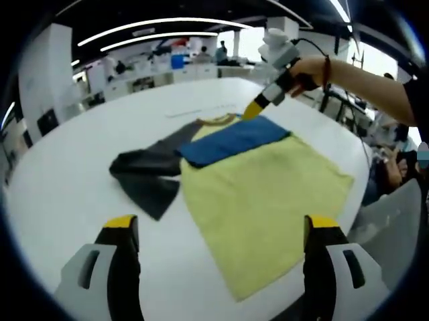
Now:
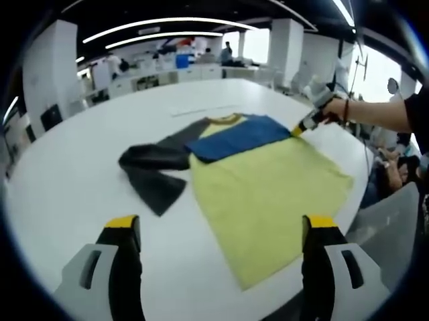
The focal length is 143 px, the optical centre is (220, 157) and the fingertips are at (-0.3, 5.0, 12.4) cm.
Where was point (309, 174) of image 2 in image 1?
[306, 175]
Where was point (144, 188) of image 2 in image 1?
[136, 196]
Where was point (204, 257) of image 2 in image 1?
[197, 265]
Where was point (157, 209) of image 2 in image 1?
[152, 215]
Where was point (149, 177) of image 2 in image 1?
[141, 184]
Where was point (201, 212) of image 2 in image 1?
[192, 220]
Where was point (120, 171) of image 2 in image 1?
[111, 179]
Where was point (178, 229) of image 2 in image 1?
[171, 237]
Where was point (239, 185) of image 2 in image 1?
[232, 190]
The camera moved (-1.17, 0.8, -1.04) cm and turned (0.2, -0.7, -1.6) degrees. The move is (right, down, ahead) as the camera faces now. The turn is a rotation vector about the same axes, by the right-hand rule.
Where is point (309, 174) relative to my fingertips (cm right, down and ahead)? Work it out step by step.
In image 1: (306, 175)
Lens distortion: too large to triangulate
Depth by eye: about 27.3 cm
Right of the camera: about 20.0 cm
Down from the camera: about 4.0 cm
From the fingertips = (right, down, depth) - fingertips = (20.0, 4.0, 27.3) - (-0.3, 5.0, 12.4) = (20.3, -1.0, 14.9) cm
Between the fingers? no
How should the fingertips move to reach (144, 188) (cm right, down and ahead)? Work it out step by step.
In image 1: (136, 196)
Lens distortion: too large to triangulate
Depth by eye: about 22.1 cm
Right of the camera: about -13.2 cm
Down from the camera: about 5.6 cm
From the fingertips = (right, down, depth) - fingertips = (-13.2, 5.6, 22.1) - (-0.3, 5.0, 12.4) = (-12.9, 0.6, 9.7) cm
Between the fingers? no
